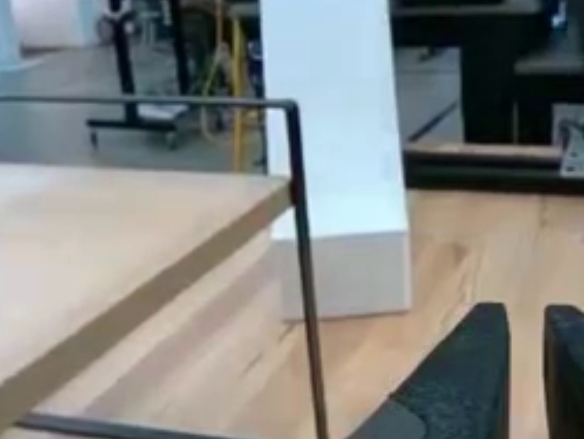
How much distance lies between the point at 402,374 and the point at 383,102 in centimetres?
20.0

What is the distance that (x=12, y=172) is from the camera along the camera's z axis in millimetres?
387

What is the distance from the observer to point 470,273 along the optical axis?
581 mm

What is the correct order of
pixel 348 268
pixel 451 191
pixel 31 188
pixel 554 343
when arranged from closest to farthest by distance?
1. pixel 554 343
2. pixel 31 188
3. pixel 348 268
4. pixel 451 191

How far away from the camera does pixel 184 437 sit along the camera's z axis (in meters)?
0.419

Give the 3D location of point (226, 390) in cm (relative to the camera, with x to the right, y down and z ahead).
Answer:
(-3.6, 10.1, 46.8)

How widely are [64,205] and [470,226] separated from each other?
1.391ft

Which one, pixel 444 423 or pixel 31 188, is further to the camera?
pixel 31 188

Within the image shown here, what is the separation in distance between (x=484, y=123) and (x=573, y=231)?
46.2 centimetres

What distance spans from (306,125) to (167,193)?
230mm

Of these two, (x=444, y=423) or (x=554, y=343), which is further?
(x=554, y=343)

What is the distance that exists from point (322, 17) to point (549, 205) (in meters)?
0.294

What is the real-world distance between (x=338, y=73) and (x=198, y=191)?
0.830 ft

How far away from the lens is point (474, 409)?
0.230 ft

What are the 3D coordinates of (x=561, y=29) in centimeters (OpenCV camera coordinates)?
(42.7, -30.4, 114.9)

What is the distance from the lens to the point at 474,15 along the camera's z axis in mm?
1016

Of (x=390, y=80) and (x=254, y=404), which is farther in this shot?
(x=390, y=80)

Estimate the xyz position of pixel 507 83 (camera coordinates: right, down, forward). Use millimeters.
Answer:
(301, -191, 1029)

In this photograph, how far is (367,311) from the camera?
53.8cm

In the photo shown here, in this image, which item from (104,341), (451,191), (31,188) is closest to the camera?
(104,341)

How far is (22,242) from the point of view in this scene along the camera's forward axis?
0.968ft

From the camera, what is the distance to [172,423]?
1.451ft

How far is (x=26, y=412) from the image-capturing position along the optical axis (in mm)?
207
